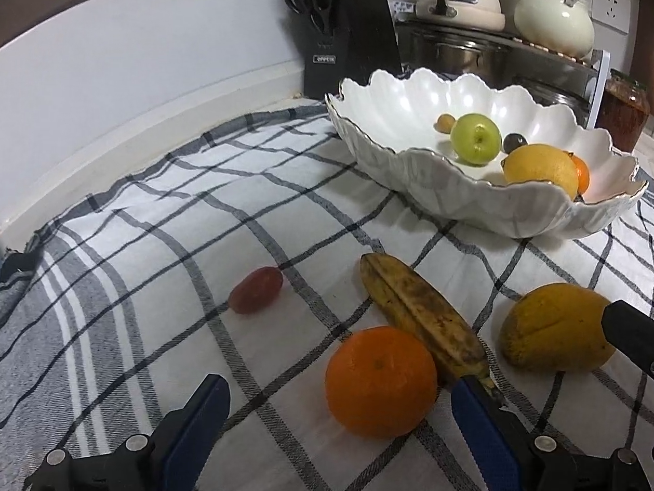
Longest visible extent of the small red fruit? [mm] 35
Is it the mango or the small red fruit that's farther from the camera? small red fruit
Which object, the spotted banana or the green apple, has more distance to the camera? green apple
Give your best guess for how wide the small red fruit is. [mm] 21
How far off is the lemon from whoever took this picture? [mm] 182
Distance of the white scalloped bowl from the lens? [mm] 159
